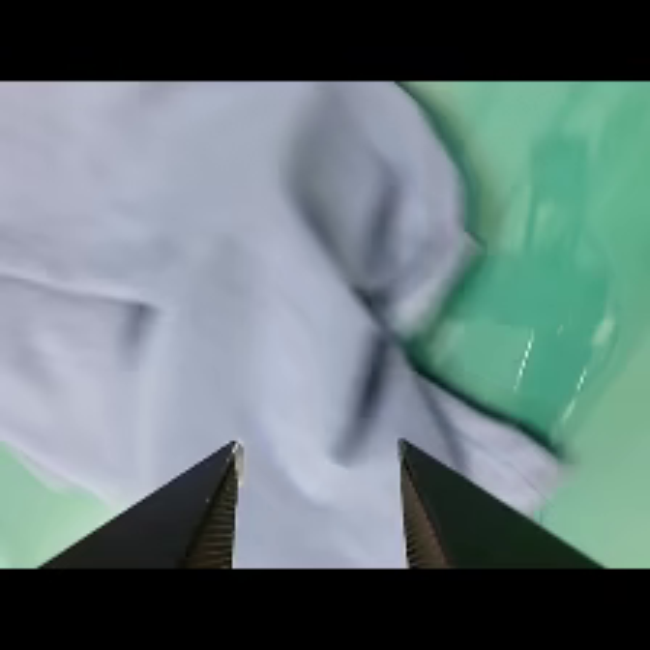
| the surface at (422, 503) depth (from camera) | 15 centimetres |
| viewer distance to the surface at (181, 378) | 34 centimetres |
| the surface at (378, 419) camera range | 31 centimetres |
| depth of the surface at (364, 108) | 28 centimetres |
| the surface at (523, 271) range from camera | 28 centimetres |
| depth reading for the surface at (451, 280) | 29 centimetres |
